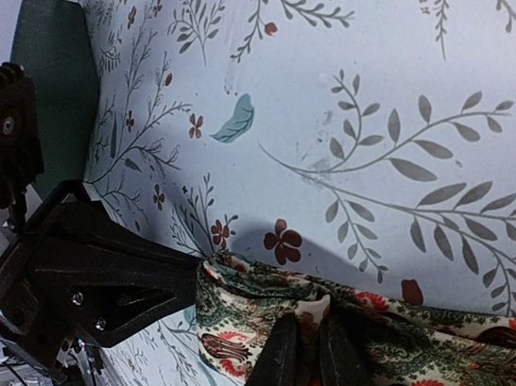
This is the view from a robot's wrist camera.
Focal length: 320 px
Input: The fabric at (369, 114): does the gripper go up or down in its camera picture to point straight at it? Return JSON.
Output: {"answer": "up"}
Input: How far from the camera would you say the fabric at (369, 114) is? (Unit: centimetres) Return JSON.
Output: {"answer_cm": 8.8}
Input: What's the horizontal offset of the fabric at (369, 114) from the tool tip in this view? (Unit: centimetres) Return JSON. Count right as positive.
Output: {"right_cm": 1.7}
